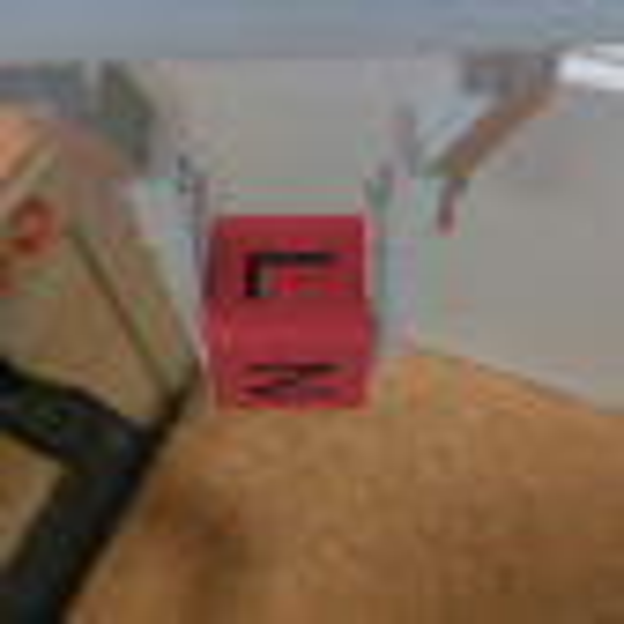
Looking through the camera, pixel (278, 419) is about 18.4 inches away.
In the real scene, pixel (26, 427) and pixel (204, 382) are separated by 6.8 inches, point to point.
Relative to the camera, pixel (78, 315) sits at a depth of 14.5 inches.
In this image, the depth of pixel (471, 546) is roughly 17.1 inches.
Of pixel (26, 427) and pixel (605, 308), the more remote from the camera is pixel (605, 308).
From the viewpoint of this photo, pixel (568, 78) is 11.4 inches away.
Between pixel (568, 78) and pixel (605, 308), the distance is 5.4 inches.
